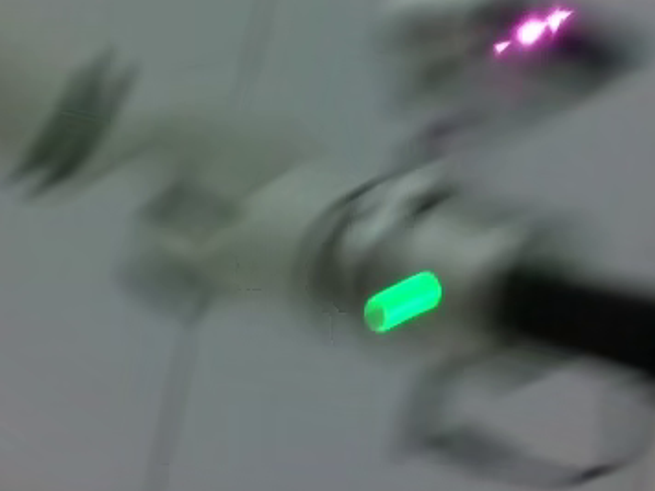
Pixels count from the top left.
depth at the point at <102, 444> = 79 cm.
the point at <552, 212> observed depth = 85 cm.
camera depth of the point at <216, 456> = 81 cm.
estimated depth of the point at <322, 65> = 79 cm.
